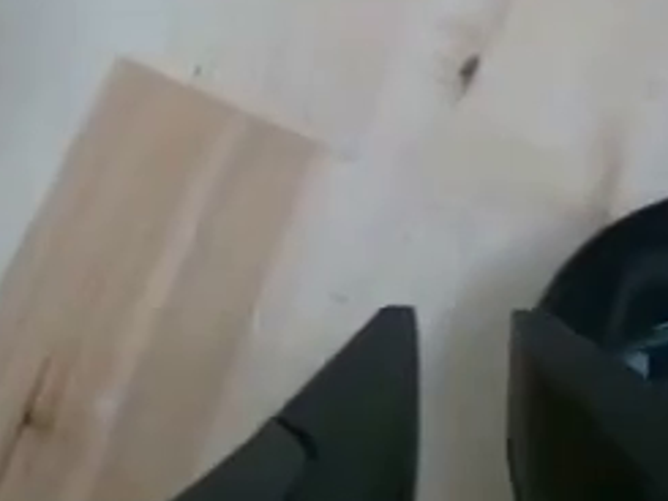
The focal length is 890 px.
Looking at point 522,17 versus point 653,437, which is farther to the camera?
point 522,17

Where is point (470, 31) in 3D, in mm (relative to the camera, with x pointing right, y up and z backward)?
(26, 41, -163)

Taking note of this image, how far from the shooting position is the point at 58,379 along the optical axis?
141 millimetres

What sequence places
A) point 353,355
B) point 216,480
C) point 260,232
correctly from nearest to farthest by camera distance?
1. point 216,480
2. point 353,355
3. point 260,232

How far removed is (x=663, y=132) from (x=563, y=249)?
0.032 meters

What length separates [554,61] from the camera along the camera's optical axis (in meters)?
0.164

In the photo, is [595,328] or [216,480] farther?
[595,328]

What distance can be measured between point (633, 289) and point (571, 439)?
55 millimetres

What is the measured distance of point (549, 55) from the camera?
0.164m

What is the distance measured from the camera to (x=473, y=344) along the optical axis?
0.152 metres

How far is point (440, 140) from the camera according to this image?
0.517 feet

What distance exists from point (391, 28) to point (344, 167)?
0.028 meters

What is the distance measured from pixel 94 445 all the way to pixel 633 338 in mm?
83

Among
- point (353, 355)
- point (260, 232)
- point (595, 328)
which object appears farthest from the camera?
point (260, 232)

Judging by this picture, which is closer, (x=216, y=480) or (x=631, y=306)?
(x=216, y=480)

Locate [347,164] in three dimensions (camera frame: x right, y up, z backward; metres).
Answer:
(0.003, 0.015, -0.154)

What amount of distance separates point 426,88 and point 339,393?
9.0 cm

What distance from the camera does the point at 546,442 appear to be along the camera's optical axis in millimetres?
90

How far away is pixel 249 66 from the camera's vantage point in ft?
0.509

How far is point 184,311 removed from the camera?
14.6cm

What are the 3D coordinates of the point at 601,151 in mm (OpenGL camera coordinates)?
(50, 19, -162)

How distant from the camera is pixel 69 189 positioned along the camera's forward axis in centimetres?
14.7

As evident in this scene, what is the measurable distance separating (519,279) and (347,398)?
8.1 cm
